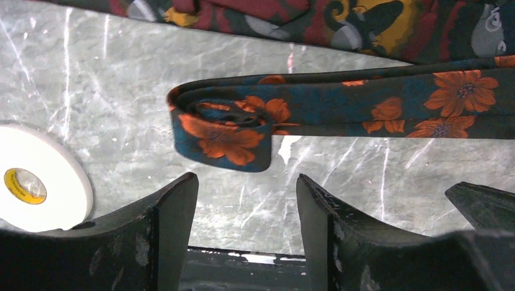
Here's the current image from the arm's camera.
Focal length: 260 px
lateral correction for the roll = Left.
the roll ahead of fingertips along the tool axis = 3cm.
